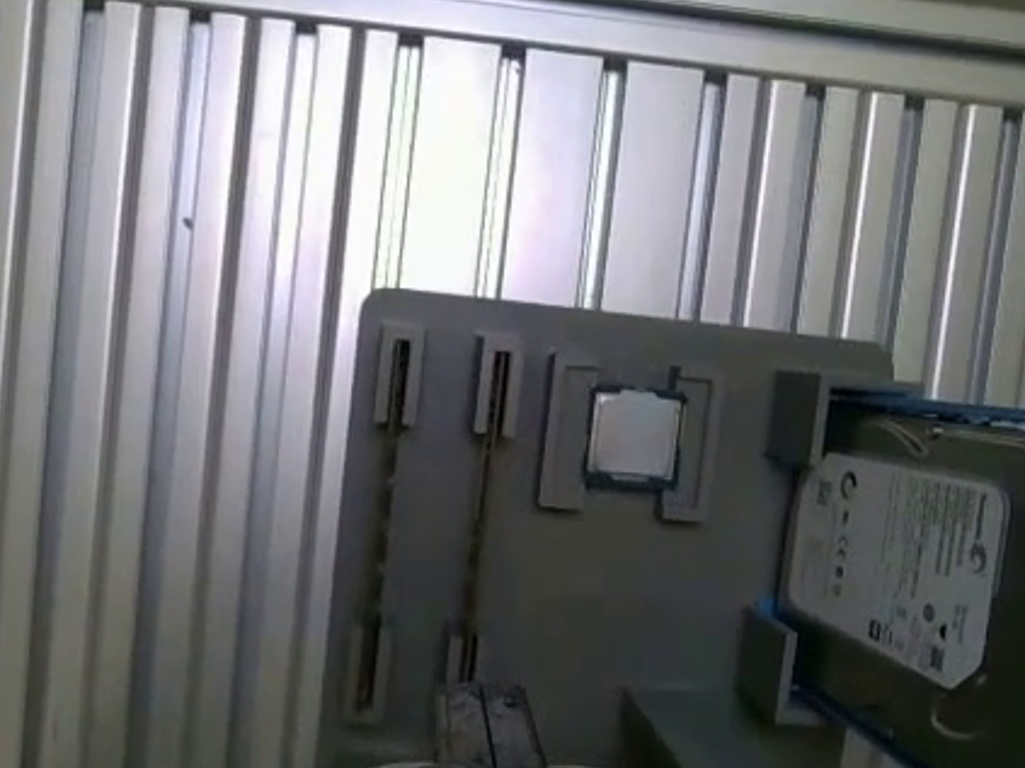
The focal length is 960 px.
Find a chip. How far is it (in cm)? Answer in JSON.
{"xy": [631, 437], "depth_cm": 35.3}
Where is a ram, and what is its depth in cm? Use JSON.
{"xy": [473, 526], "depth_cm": 36.3}
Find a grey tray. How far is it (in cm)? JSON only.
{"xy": [604, 597], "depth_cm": 36.8}
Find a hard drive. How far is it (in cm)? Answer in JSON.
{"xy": [931, 577], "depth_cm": 27.5}
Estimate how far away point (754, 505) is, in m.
0.37
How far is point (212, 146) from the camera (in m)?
0.36
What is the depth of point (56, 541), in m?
0.37
